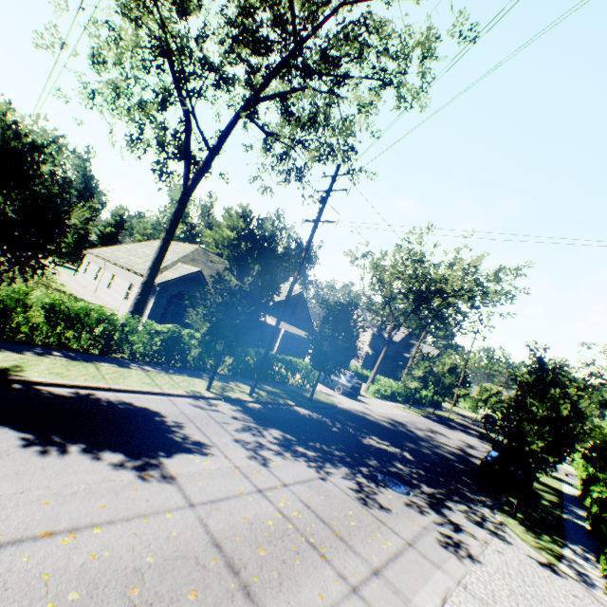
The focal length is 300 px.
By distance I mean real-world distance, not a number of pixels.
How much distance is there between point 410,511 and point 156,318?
1979 cm

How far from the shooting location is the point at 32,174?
24.3 feet

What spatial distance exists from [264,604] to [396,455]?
1102 cm

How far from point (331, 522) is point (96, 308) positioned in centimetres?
1144

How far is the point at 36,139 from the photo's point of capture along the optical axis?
7367 mm

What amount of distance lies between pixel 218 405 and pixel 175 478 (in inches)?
211

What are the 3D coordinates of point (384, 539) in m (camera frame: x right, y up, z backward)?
(1.87, -5.42, -6.98)

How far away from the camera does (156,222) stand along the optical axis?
7406cm

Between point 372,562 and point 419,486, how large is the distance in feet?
19.9

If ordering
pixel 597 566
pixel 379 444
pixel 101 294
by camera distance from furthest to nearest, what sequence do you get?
pixel 101 294 > pixel 379 444 > pixel 597 566

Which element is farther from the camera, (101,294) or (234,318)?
(101,294)

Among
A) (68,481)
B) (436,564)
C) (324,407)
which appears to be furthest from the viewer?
(324,407)

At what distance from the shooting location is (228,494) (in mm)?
6445

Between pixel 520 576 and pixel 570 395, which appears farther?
pixel 570 395

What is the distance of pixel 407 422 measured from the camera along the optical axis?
2348cm

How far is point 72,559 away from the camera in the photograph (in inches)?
155

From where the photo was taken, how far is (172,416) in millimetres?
9156

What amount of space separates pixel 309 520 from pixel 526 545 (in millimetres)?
7713

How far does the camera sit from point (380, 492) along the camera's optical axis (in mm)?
9336

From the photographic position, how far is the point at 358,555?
20.0ft

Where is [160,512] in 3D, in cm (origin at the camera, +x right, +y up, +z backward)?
(-247, -363, -526)

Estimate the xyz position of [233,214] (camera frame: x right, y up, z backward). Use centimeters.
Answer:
(-1553, 1976, -6762)

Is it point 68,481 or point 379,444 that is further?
point 379,444
